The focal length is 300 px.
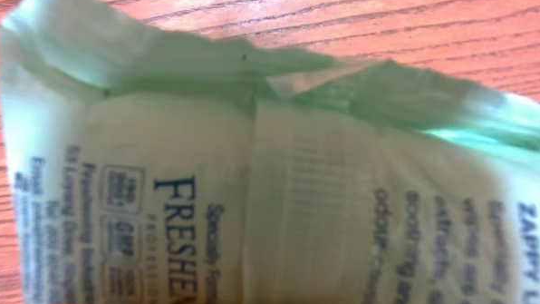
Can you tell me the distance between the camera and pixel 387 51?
0.160 meters

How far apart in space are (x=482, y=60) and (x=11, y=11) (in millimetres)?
243

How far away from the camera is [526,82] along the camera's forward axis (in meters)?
0.175

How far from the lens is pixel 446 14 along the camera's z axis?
158mm

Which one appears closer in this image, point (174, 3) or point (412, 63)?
point (174, 3)

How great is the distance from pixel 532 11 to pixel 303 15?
0.422 feet

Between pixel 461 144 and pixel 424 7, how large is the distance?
8.5cm

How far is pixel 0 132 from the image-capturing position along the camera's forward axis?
0.489 ft

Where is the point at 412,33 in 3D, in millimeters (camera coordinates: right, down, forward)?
(77, -64, 159)

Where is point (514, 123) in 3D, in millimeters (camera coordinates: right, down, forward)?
(97, -11, 117)

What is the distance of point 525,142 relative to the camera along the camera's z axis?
0.118 meters

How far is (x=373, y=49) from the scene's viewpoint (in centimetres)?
15.9

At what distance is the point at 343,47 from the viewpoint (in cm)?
15.7

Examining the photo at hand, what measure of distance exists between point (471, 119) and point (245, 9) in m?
0.113

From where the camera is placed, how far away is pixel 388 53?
160mm

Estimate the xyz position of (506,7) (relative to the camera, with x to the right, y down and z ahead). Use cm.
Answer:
(13.0, -7.9, 16.1)

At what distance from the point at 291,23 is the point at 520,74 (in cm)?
14.0

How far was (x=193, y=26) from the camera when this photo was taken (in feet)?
0.478

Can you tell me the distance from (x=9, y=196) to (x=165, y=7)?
13.3cm
